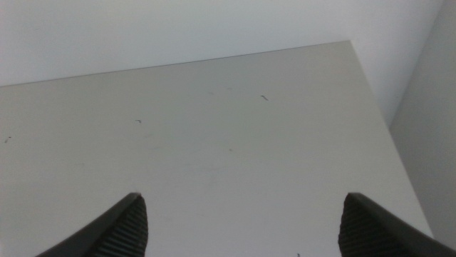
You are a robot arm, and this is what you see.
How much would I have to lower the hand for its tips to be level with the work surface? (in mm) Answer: The drop is 280 mm.
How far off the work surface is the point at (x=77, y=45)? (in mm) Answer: It's 64 mm up.
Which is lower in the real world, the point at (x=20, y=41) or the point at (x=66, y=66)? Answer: It's the point at (x=66, y=66).
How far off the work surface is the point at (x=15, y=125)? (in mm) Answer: It's 0 mm up.
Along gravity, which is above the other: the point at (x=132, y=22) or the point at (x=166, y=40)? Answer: The point at (x=132, y=22) is higher.
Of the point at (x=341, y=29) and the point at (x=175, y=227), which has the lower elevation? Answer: The point at (x=175, y=227) is lower.
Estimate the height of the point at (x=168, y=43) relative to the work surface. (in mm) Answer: Its height is 46 mm.
